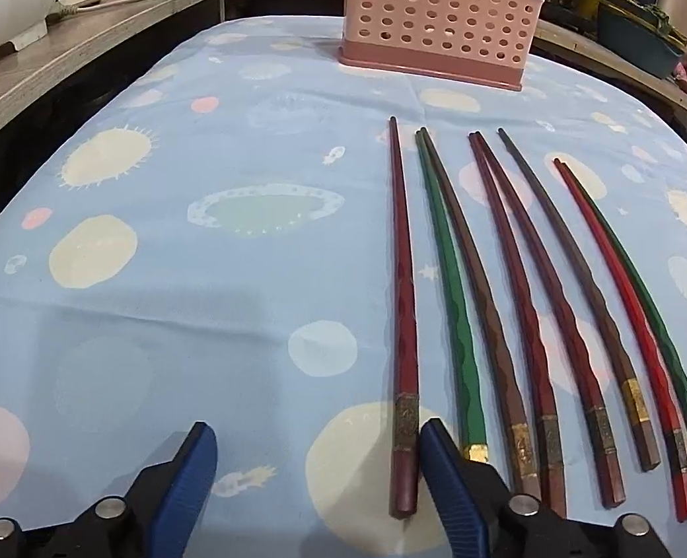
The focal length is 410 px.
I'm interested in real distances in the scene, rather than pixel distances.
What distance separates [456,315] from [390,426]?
0.176ft

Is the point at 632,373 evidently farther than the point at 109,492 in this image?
Yes

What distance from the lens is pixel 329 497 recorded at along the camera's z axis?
109 mm

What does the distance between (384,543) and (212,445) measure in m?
0.059

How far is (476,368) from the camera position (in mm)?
141

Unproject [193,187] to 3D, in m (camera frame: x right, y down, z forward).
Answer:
(-0.077, -0.049, 0.199)

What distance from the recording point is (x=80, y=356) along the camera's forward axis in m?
0.130

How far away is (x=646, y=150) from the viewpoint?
0.321 m

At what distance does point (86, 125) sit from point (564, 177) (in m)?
0.348

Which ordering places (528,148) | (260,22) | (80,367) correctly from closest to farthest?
(80,367) → (528,148) → (260,22)

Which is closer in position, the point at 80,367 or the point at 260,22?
the point at 80,367

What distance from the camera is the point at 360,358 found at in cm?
14.2

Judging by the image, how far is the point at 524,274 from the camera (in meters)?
0.174

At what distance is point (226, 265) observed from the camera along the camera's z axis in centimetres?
16.5

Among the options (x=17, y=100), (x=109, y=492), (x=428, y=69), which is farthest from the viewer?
(x=428, y=69)

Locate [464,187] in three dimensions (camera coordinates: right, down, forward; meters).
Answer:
(0.068, -0.052, 0.218)

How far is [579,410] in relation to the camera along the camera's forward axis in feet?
0.438

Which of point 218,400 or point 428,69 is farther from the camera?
point 428,69

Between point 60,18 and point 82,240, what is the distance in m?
0.386

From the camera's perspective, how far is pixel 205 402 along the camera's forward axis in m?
0.125

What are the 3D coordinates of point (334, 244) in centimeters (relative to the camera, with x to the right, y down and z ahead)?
(-0.4, -1.5, 17.8)

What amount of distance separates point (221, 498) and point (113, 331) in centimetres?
7.9

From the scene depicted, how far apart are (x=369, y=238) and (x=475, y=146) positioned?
0.399 feet
